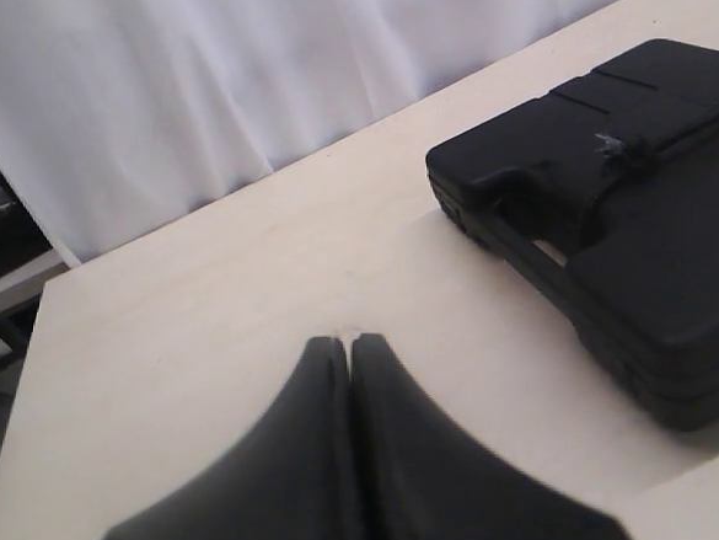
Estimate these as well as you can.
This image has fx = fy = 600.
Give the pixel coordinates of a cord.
I don't see a cord.
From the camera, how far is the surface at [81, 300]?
23.0 in
